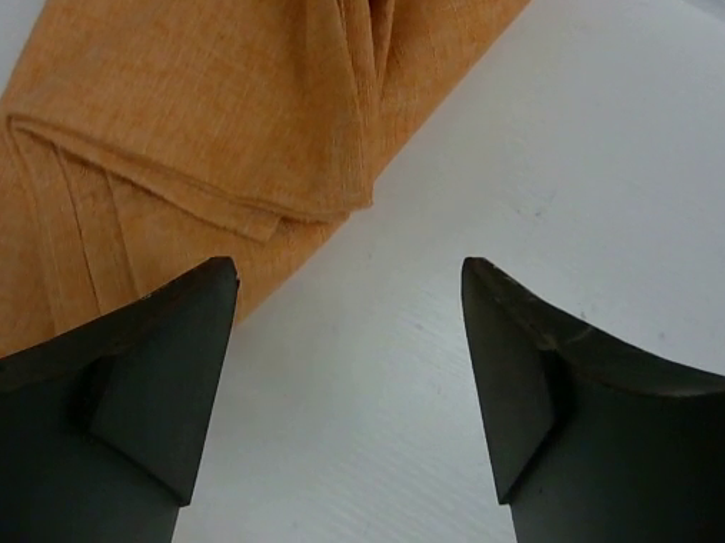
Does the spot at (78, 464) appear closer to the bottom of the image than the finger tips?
yes

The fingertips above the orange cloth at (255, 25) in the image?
no

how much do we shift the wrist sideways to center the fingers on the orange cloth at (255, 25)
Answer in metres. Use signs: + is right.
-0.056

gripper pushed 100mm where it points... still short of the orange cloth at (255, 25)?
yes

